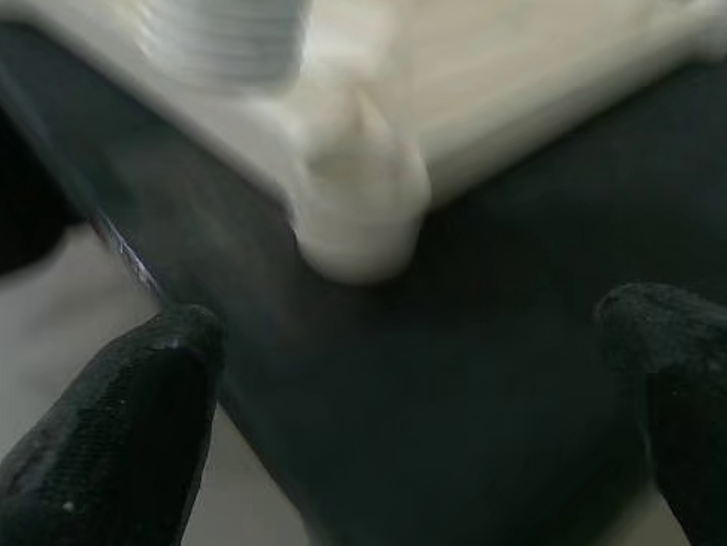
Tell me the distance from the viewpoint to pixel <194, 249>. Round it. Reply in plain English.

Along the camera's viewing axis, pixel <194, 249> is 0.24 m out.

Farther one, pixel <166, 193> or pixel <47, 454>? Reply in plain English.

Checking pixel <166, 193> against pixel <47, 454>, the farther from the camera turns out to be pixel <166, 193>.

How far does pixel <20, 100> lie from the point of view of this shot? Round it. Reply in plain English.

The distance between the lens and pixel <20, 100> is 0.33 m.

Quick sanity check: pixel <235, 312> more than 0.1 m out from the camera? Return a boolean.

True

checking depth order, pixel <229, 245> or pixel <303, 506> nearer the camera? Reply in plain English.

In the comparison between pixel <229, 245> and pixel <303, 506>, the closer to the camera is pixel <303, 506>.

